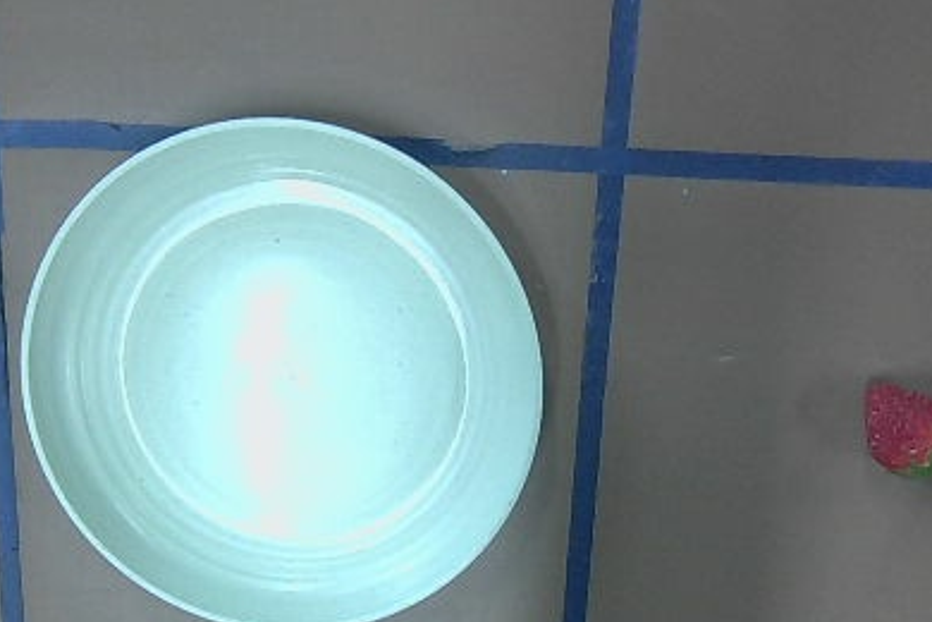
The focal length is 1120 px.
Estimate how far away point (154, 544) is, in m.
0.44
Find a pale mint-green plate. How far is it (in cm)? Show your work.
Position in the image: (285, 360)
Endpoints: (22, 375), (541, 375)
Size in the image = 541 - 22 = 519 px
True size ≈ 19.3 cm
Distance from the camera = focal length · true size / size in the image = 1120 · 19.3 / 519 = 41.6 cm
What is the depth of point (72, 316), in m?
0.42
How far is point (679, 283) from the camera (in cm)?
42.8
